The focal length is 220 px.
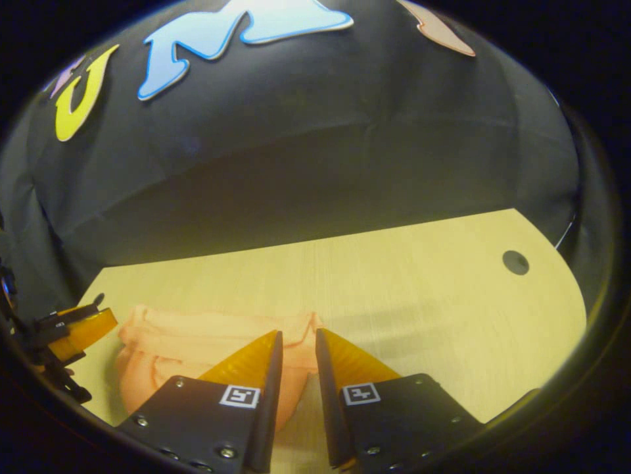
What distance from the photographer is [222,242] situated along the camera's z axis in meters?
0.36

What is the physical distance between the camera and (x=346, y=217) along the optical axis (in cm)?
33.6

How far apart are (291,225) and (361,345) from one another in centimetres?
23.2

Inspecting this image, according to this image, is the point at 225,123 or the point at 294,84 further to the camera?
the point at 225,123

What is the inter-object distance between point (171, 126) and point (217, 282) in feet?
0.97

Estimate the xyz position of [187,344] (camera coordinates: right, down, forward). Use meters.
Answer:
(-0.157, 0.153, 0.195)

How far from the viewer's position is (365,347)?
0.18m

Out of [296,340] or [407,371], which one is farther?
[296,340]

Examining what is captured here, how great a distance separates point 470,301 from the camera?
0.19 metres

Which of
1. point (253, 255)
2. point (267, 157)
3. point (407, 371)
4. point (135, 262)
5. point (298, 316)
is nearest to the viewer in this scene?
point (407, 371)

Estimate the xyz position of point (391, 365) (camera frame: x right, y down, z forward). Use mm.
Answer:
(75, 136, 155)

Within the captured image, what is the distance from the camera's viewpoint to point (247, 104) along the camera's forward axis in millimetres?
223

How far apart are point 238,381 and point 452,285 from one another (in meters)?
0.25

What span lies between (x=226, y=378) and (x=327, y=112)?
0.32 m

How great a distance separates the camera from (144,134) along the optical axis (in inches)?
8.89

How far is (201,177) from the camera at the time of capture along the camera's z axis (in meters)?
0.28

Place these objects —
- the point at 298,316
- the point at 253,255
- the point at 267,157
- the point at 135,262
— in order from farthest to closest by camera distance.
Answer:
1. the point at 135,262
2. the point at 253,255
3. the point at 267,157
4. the point at 298,316

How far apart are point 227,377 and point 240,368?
0.039ft

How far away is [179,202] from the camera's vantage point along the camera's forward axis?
0.31 m

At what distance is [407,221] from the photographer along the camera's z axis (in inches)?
13.41

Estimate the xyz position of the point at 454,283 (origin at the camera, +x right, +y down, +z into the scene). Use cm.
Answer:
(17.5, 6.3, 21.6)

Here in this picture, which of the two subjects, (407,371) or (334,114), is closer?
(407,371)

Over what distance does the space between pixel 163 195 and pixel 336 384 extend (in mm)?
394
